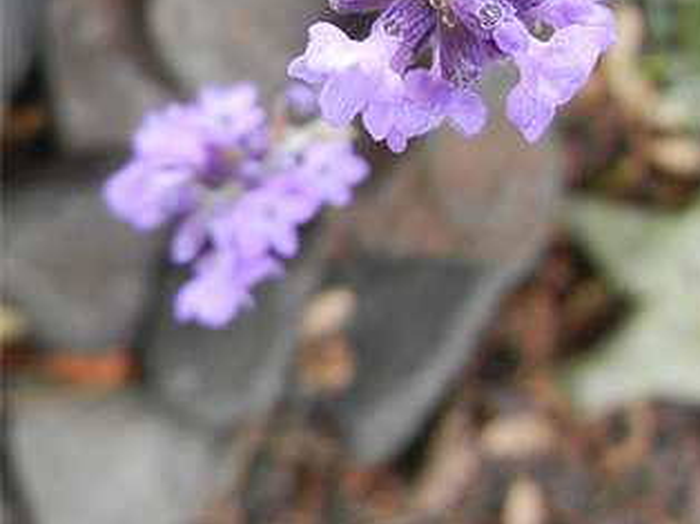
**Question:** What distance separates the pebble at (438, 270) from the camera?
1: 139.3 cm 2: 70.0 cm 3: 35.2 cm
**Answer:** 3

**Question:** Report the point-to-point distance between point (409, 473) and the pebble at (438, 270).
1: 24.0 cm 2: 13.0 cm 3: 7.0 cm 4: 3.8 cm
**Answer:** 4

**Question:** What is the distance between point (168, 23) and point (250, 183), measured point to point?
1: 4.6 cm 2: 9.2 cm
**Answer:** 2

